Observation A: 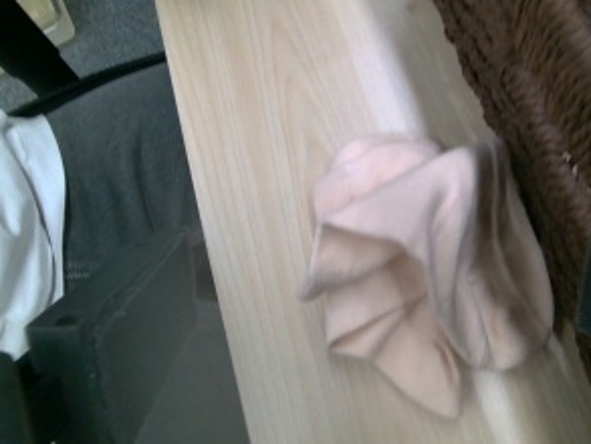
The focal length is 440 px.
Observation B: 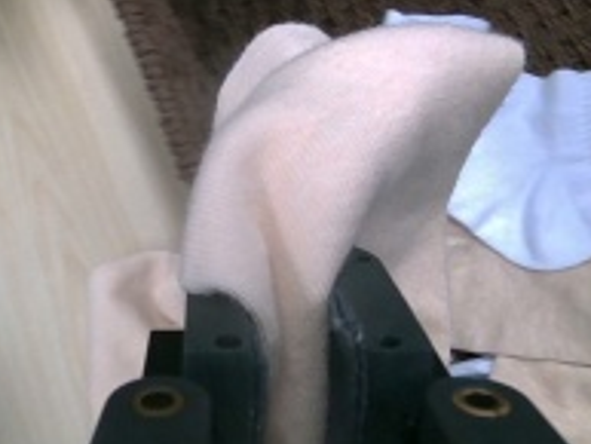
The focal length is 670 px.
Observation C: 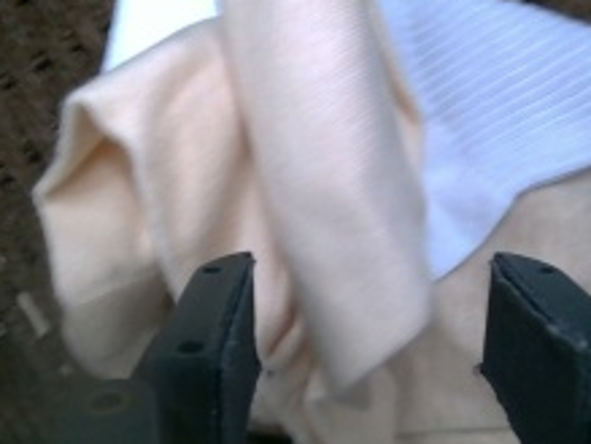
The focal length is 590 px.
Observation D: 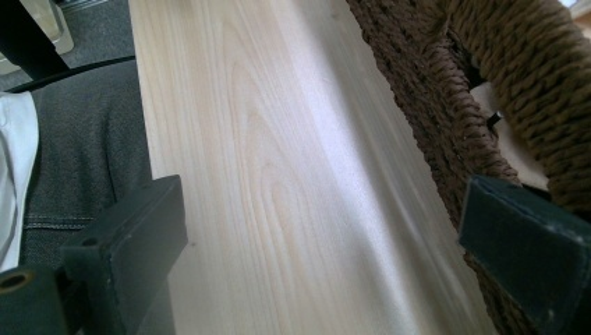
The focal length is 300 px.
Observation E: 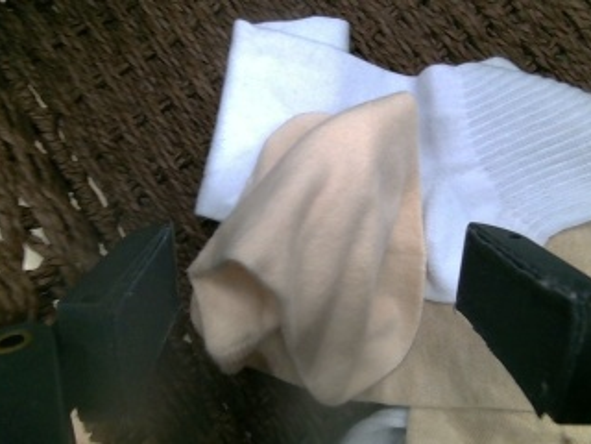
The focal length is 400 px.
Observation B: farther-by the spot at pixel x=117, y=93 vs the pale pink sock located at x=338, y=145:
0.240 meters
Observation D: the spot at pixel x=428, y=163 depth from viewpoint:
0.176 meters
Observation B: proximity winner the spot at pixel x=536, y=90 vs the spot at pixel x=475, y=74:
the spot at pixel x=475, y=74
